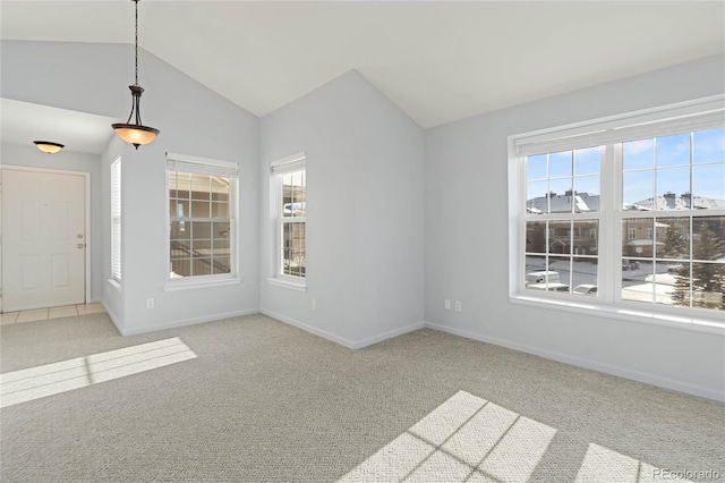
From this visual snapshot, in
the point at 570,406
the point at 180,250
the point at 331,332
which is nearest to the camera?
the point at 570,406

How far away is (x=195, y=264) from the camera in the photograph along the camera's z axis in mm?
4754

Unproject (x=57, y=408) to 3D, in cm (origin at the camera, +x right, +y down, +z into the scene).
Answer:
(-212, 116, 245)

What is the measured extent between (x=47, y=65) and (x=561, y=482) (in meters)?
5.45

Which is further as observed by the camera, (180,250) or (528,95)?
(180,250)

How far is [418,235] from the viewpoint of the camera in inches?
171

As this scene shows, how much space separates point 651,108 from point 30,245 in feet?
25.4

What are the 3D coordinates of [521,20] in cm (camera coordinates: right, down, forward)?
(121, -168, 268)

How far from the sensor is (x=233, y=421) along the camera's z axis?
2281mm

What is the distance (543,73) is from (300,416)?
3392mm

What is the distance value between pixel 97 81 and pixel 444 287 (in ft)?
14.9

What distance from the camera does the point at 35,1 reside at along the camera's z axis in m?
2.93

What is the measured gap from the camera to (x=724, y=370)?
2.51 metres

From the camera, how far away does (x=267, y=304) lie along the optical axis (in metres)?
5.00

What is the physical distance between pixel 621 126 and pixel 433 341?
105 inches

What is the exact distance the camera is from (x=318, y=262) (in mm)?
4062

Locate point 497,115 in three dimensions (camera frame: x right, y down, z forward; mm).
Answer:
(1420, -1325, 3691)

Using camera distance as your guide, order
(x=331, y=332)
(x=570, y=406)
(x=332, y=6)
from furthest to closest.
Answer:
(x=331, y=332), (x=332, y=6), (x=570, y=406)

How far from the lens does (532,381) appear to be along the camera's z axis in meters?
2.86

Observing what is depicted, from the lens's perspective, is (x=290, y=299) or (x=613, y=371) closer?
(x=613, y=371)

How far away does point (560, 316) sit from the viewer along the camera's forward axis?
330 cm

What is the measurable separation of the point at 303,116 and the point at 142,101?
1.86 metres
